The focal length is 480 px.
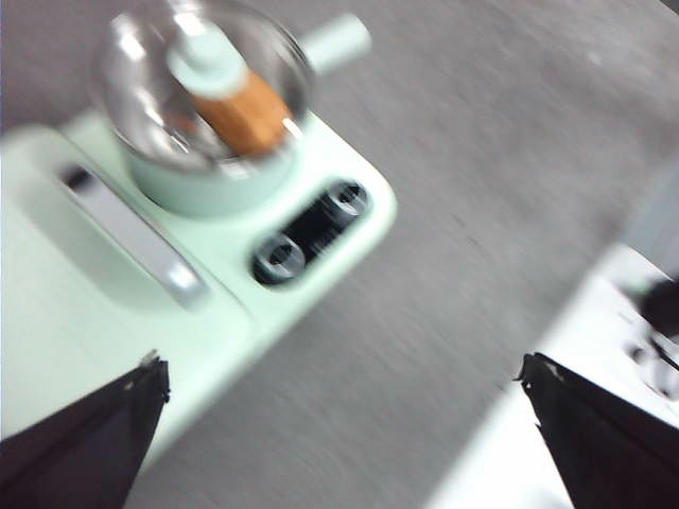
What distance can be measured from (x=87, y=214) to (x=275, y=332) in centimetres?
16.4

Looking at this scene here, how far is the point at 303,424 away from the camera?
1.409ft

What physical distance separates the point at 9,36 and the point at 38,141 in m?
0.212

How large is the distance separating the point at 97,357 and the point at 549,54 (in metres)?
0.629

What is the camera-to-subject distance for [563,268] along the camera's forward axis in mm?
533

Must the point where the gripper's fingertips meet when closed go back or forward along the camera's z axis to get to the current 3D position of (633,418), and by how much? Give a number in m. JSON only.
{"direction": "back", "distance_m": 0.036}

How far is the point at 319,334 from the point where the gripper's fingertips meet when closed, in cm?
34.0

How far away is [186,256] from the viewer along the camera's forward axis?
39.9 centimetres

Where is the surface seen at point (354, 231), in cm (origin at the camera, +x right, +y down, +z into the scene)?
(0.7, -2.1, 43.7)

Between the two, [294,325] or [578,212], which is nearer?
[294,325]

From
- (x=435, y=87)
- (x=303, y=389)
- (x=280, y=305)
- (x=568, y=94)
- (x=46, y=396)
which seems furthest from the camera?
(x=568, y=94)

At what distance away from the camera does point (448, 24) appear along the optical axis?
0.620 m

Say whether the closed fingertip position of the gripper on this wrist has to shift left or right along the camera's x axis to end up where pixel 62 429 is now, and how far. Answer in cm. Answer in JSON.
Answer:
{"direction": "left", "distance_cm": 5.2}

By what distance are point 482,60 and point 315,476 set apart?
20.36 inches

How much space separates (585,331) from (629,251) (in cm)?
12.1

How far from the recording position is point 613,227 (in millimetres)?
565

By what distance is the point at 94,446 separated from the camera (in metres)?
0.093

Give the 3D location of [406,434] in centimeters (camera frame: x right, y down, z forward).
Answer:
(5.4, 16.5, 44.4)

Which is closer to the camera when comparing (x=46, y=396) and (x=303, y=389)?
(x=46, y=396)

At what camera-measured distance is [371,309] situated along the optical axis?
47.7cm

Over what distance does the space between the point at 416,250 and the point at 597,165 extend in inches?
10.56

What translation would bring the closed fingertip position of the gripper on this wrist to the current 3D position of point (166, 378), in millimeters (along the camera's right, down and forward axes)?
(-48, 2, 3)

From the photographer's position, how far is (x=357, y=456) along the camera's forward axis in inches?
16.91

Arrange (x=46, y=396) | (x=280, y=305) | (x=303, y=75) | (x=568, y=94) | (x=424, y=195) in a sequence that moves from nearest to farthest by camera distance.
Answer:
(x=46, y=396)
(x=303, y=75)
(x=280, y=305)
(x=424, y=195)
(x=568, y=94)

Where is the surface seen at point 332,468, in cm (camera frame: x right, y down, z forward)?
(-1.3, 18.7, 42.2)

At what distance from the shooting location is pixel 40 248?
0.350 m

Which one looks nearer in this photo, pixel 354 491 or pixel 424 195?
pixel 354 491
